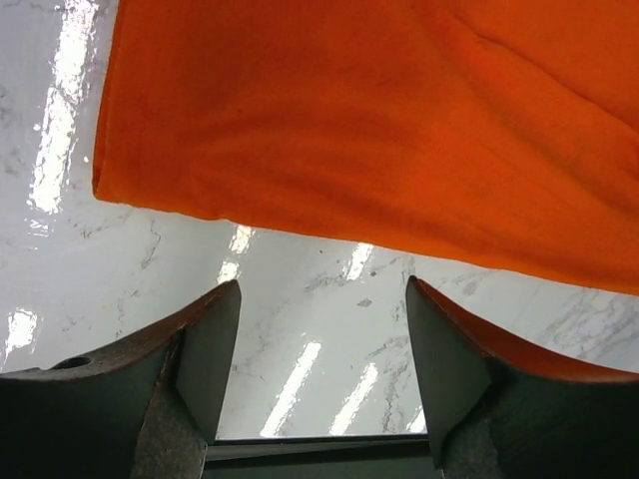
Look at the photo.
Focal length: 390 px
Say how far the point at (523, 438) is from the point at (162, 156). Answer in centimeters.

17.1

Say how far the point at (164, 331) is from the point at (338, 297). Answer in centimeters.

17.8

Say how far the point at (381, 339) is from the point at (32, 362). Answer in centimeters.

22.3

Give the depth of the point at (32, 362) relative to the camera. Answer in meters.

0.210

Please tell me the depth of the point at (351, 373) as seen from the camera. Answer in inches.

12.2

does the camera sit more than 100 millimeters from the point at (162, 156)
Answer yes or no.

yes

